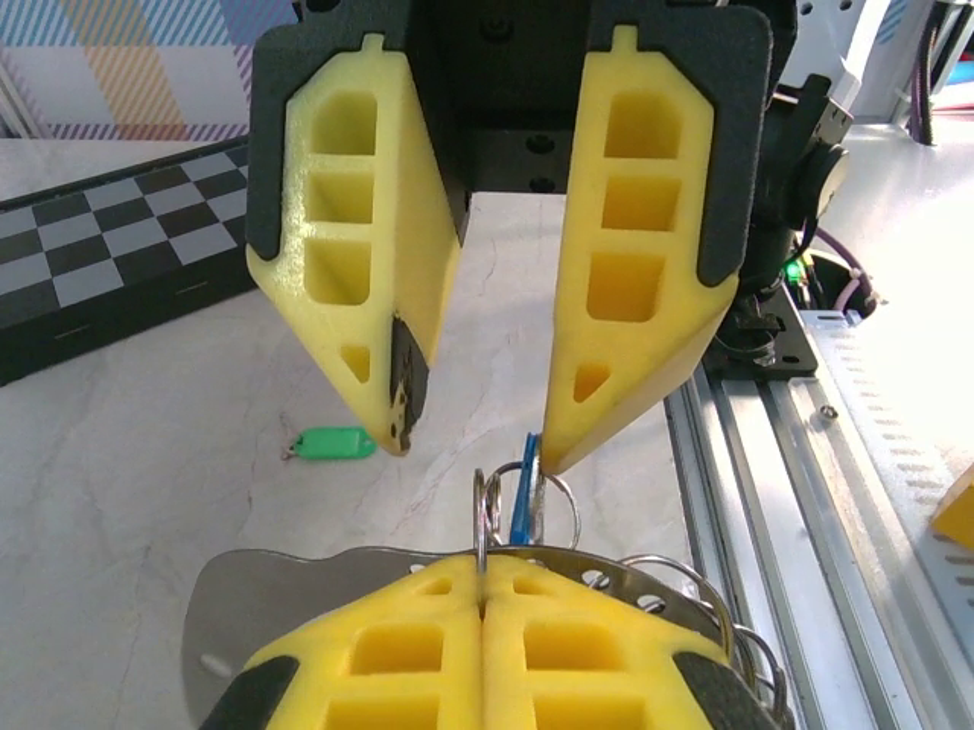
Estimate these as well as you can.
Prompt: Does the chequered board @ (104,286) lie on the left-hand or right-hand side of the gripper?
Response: Left

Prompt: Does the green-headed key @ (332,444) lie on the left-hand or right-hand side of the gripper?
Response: Left

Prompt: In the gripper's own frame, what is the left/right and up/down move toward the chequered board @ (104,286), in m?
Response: Left by 0.254 m and down by 0.055 m

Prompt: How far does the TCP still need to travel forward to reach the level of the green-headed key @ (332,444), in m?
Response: Around 0.224 m

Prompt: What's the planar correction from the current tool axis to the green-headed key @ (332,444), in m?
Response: Left by 0.085 m and down by 0.120 m

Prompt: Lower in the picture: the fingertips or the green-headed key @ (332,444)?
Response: The fingertips

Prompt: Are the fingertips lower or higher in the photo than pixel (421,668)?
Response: Higher

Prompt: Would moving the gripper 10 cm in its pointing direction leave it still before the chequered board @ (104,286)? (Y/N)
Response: Y

